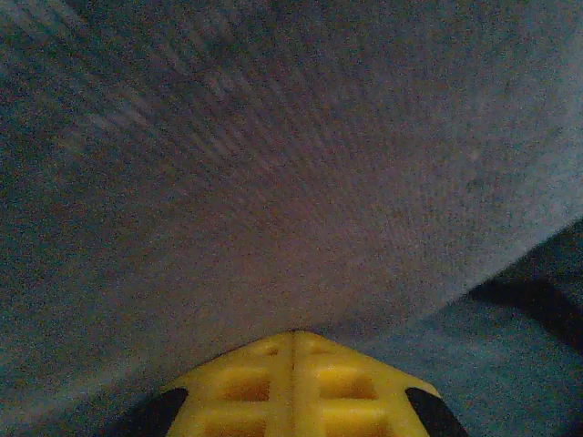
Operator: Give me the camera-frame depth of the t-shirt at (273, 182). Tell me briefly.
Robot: About 0.049 meters.
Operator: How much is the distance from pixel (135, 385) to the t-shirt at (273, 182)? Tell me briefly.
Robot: Straight line: 0.052 meters.
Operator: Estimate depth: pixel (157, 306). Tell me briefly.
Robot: 0.057 meters or so.
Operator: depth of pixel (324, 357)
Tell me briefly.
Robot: Depth: 0.076 meters.
